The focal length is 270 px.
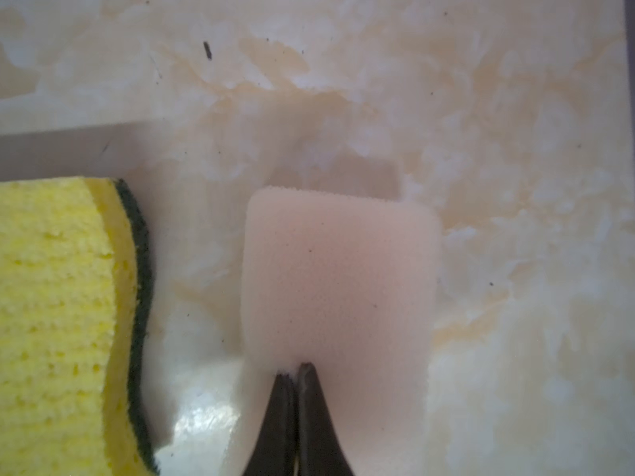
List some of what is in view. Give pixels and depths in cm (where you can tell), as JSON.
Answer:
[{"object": "table", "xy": [519, 164], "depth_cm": 14.0}, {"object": "yellow sponge", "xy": [15, 321], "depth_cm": 7.6}, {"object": "pale pink foam block", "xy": [338, 280]}]

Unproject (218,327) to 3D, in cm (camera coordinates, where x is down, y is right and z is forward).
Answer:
(3.5, -4.2, 11.1)

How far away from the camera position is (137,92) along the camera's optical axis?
0.099 metres

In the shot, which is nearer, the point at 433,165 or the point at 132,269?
the point at 132,269

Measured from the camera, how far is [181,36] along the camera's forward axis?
102 millimetres

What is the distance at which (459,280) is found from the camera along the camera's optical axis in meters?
0.136

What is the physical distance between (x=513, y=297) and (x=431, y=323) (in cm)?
4.6

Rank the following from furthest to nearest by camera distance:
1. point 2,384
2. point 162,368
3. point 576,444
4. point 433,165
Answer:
point 576,444 > point 433,165 > point 162,368 > point 2,384

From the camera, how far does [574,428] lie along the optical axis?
0.154 m

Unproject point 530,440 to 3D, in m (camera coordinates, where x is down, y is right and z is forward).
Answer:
(0.096, 0.107, 0.149)

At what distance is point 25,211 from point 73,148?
0.106 feet

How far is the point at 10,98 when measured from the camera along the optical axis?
89 millimetres

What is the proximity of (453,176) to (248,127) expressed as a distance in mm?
97

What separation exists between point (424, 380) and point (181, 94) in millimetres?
159

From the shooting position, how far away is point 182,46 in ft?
0.334

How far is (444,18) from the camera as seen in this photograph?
127mm

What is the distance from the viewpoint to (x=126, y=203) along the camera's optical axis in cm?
9.1

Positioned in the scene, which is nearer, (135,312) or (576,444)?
(135,312)
